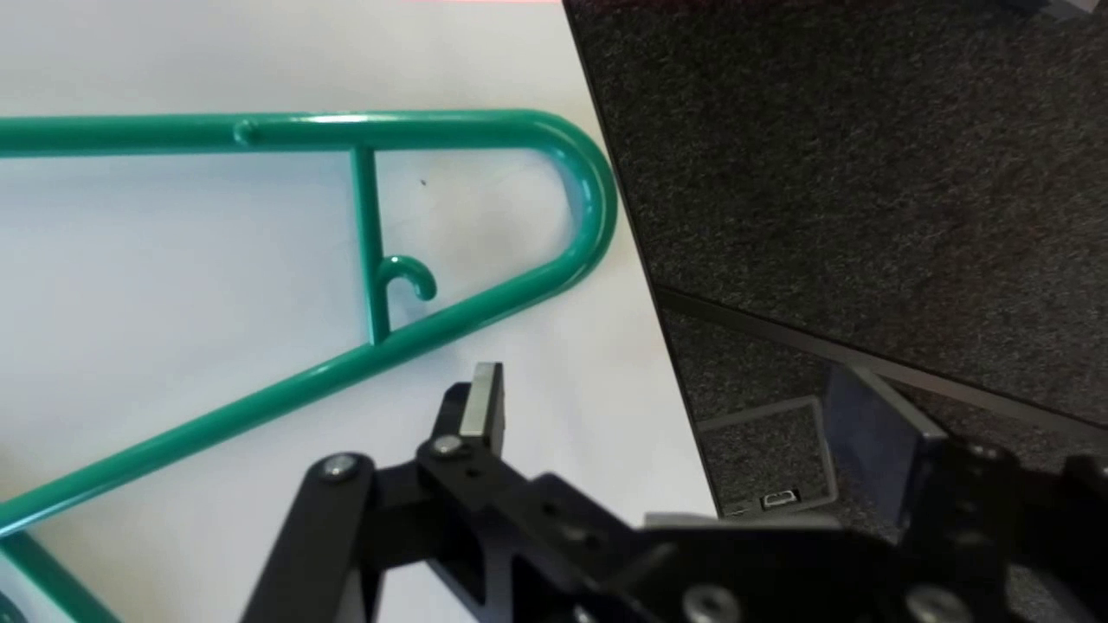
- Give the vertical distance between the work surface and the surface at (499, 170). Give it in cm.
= 0.0
